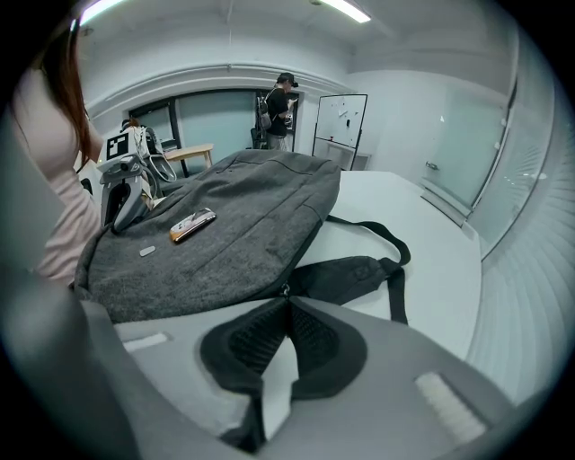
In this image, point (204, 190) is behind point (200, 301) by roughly fifteen centimetres.
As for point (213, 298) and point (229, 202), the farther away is point (229, 202).
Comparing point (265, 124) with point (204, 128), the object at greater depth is point (204, 128).
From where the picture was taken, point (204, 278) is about twelve centimetres away.
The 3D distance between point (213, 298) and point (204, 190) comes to twenty-two centimetres.
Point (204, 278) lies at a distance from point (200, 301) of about three centimetres.
